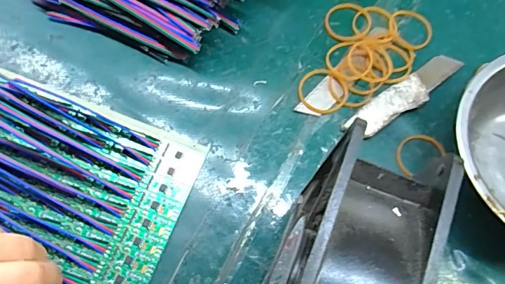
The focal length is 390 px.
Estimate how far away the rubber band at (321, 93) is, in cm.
27.2
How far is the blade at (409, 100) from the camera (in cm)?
27.4
